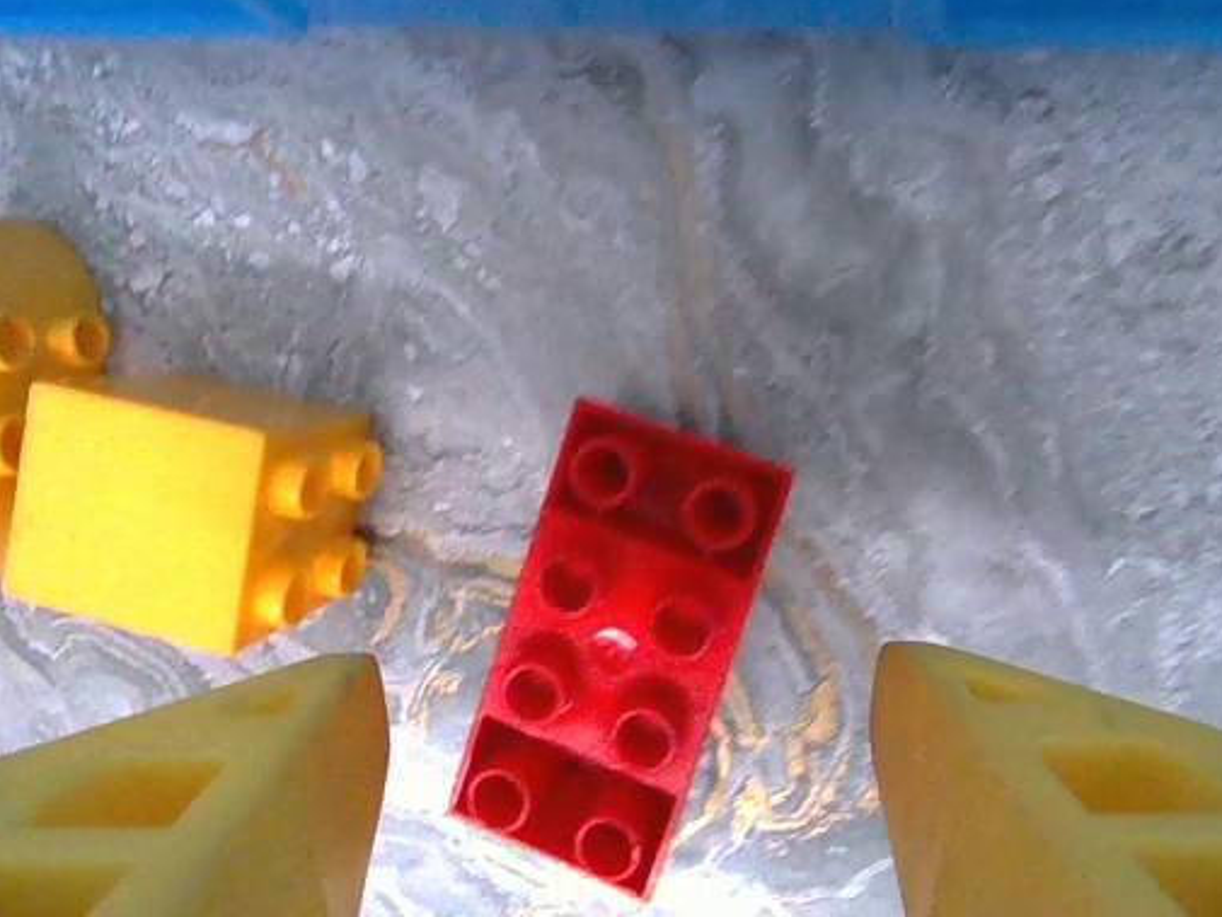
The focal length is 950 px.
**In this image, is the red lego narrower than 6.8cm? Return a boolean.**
True

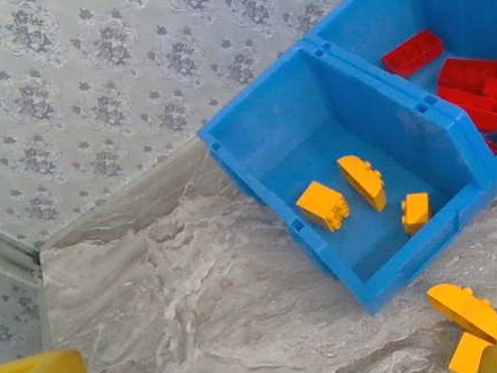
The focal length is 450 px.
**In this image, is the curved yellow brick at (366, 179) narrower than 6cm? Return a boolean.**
True

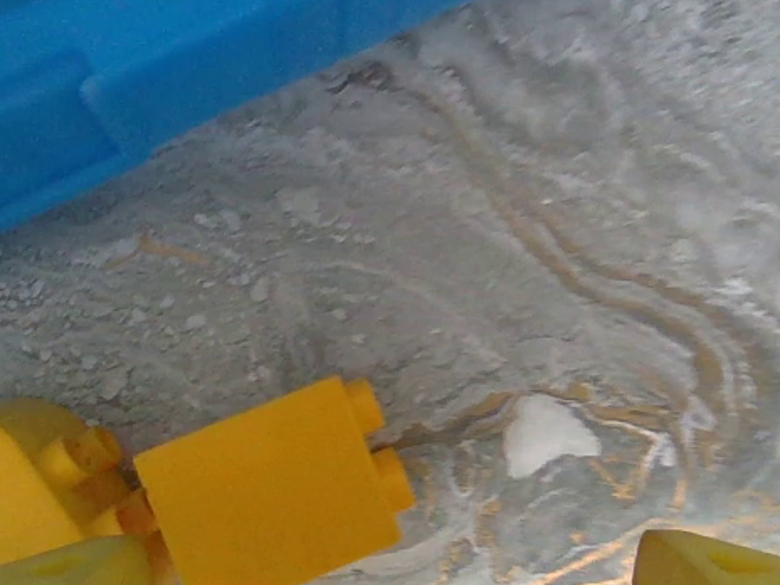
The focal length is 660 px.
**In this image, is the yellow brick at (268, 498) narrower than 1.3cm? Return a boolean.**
False

